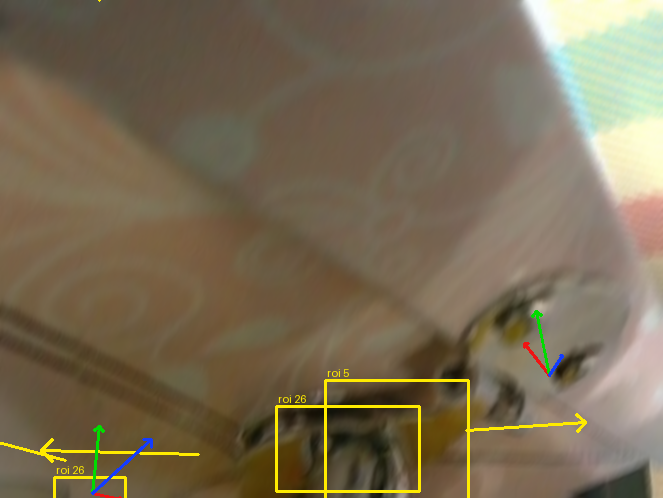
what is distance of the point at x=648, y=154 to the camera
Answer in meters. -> Roughly 0.509 m
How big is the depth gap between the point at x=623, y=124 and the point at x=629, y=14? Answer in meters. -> Roughly 0.070 m
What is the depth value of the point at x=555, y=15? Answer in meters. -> Roughly 0.427 m
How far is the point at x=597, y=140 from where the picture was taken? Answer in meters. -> Roughly 0.505 m
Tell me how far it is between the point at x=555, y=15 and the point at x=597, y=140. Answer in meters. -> Roughly 0.118 m
